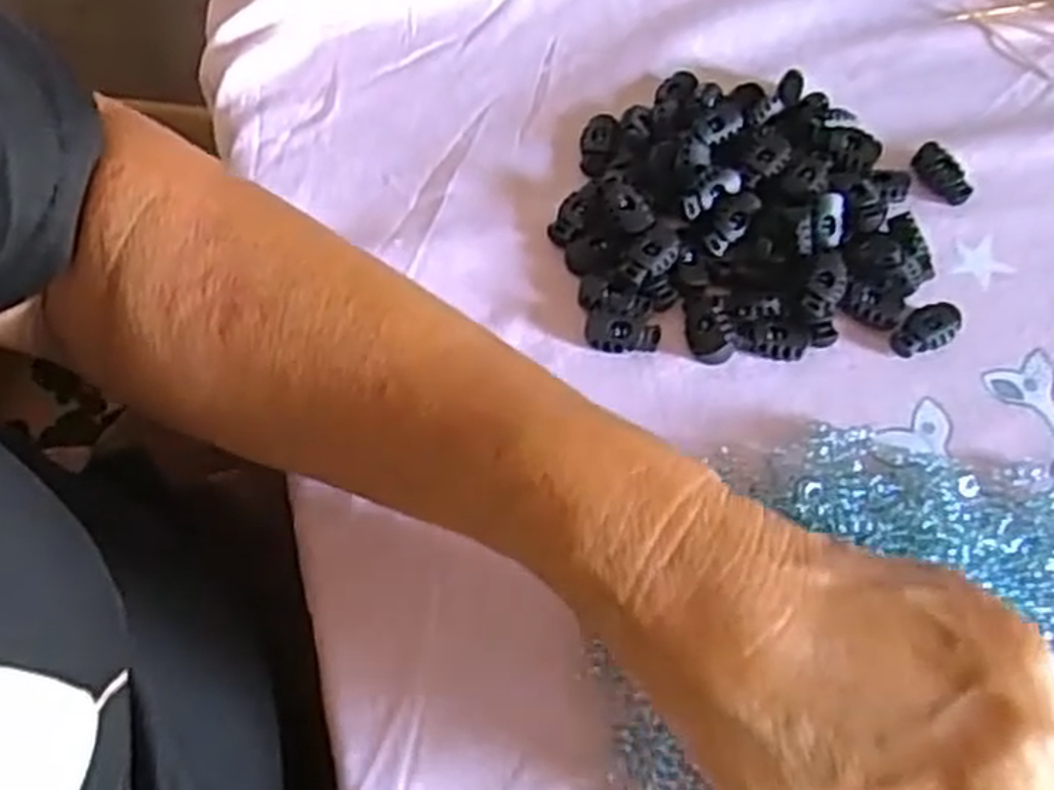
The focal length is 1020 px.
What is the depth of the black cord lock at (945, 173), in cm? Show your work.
Endpoints: (917, 150), (968, 198)
Real size ≈ 3.0 cm
Size in pixels = √((968 - 917)² + (198 - 150)²) = 70 px
Distance from the camera = focal length · real size / size in pixels = 1020 · 3.0 / 70 = 43.7 cm
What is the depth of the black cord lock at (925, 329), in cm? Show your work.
Endpoints: (889, 339), (962, 318)
Real size ≈ 2.9 cm
Size in pixels = √((962 - 889)² + (339 - 318)²) = 76 px
Distance from the camera = focal length · real size / size in pixels = 1020 · 2.9 / 76 = 38.9 cm
